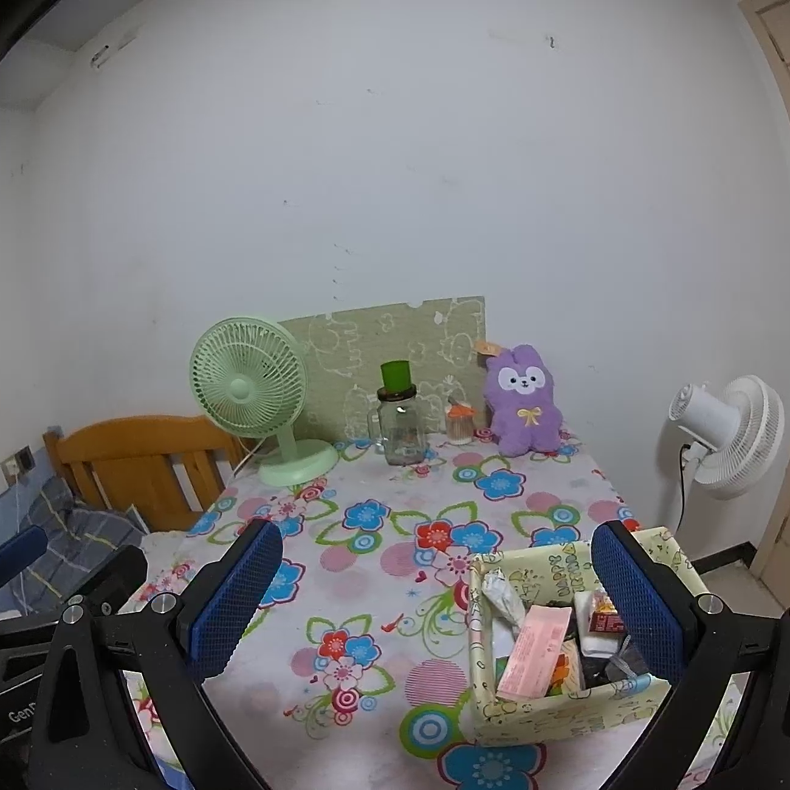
Input: Explaining to a person looking back at the camera: is the white fan on their right or left relative to the purple plush bunny? Return JSON.
Output: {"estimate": "left"}
Input: To tow the purple plush bunny over to the white fan, which way should the robot drag it, left or right? Return JSON.
Output: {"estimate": "right"}
